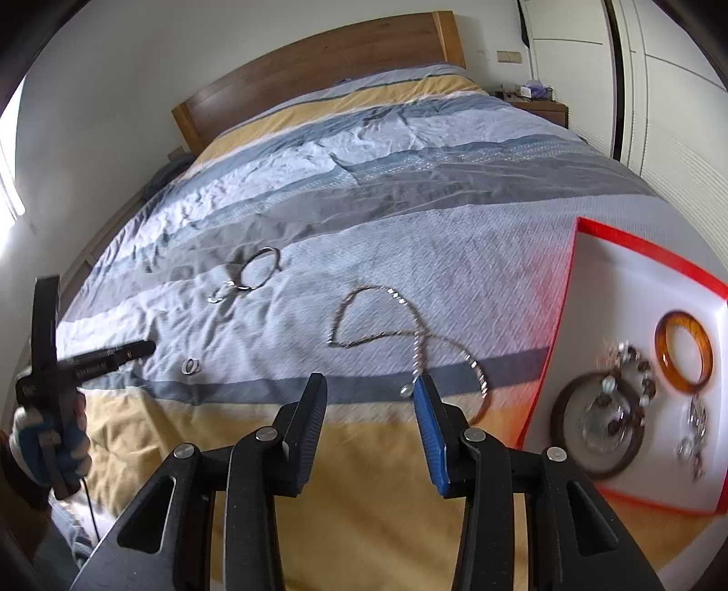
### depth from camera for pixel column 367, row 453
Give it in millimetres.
163mm.

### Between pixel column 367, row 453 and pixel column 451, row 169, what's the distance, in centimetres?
37.9cm.

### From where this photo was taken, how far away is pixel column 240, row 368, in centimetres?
23.4cm.

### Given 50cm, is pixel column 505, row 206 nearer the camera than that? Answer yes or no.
Yes.

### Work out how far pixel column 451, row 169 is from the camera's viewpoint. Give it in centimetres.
36.4cm.

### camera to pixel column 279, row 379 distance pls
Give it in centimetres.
21.5cm.

